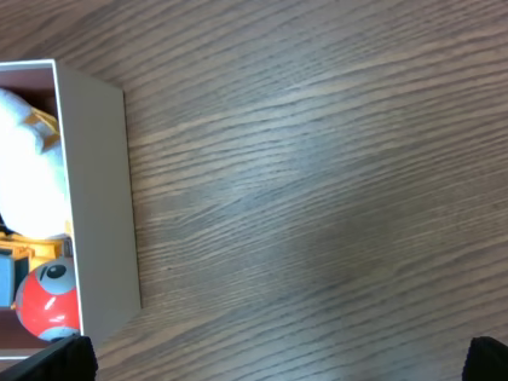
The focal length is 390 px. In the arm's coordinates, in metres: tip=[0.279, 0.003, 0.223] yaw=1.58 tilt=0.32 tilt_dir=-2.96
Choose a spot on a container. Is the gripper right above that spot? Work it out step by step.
Container: pixel (103, 207)
Spot straight below the gripper: (291, 226)
Error right in the image ≈ -0.137 m
Error up in the image ≈ 0.019 m
Image right, in the arm's axes = (cos(yaw), sin(yaw)) = (cos(1.58), sin(1.58)) = (-0.009, 1.000)
Image up, in the arm's axes = (-sin(yaw), cos(yaw)) = (-1.000, -0.009)
Move = error right × image right + error up × image up = -0.137 × (-0.009, 1.000) + 0.019 × (-1.000, -0.009) = (-0.018, -0.137) m
Target = tip + move = (0.279, 0.003) + (-0.018, -0.137) = (0.261, -0.134) m
Length of the move = √((-0.018)² + (-0.137)²) = 0.138 m
Lined up (within 0.02 m)? 0.138 ≥ 0.02, so no
